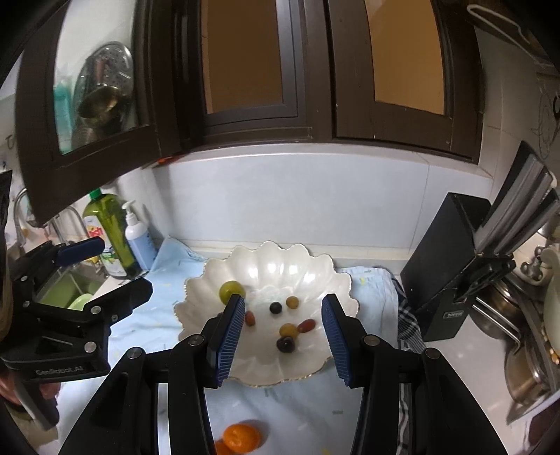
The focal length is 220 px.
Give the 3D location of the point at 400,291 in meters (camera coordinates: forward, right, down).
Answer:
(0.365, 0.226, 0.096)

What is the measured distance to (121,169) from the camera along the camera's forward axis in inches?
10.93

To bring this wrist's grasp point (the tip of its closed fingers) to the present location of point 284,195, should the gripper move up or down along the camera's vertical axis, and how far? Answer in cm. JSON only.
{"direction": "up", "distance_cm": 12.0}

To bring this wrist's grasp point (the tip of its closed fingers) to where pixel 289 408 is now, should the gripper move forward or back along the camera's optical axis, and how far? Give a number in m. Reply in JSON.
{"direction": "forward", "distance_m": 0.093}

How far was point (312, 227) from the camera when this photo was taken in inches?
16.40

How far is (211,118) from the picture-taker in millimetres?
452

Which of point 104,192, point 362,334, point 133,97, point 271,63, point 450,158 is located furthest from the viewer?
point 104,192

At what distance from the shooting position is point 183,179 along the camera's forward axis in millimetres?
394

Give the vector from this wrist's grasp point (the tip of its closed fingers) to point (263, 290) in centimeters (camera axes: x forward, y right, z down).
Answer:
(27.7, -4.0, 5.9)

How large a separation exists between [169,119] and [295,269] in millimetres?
397

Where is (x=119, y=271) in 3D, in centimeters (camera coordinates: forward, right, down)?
(43.4, -41.9, 7.9)

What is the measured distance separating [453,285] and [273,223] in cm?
33.5

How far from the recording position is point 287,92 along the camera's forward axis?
399mm

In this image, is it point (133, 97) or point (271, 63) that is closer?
point (133, 97)

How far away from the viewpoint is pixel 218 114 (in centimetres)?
44.7

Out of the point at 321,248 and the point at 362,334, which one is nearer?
the point at 362,334

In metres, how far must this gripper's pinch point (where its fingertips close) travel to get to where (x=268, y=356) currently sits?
0.21

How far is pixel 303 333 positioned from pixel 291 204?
0.23 metres

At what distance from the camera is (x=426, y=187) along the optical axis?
32.7 centimetres

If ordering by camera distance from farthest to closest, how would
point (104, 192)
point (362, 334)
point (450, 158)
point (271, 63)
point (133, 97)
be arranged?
point (104, 192) > point (271, 63) > point (450, 158) > point (133, 97) > point (362, 334)

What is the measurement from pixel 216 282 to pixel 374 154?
0.37 metres

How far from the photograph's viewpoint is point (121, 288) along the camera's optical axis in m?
0.10

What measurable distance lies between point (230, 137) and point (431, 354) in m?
0.52

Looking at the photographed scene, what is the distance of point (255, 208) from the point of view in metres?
0.41

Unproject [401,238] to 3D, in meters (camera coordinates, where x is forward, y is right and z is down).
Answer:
(0.397, 0.243, -0.005)

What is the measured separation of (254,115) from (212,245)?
32.2 centimetres

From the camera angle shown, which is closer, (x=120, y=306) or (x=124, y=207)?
(x=120, y=306)
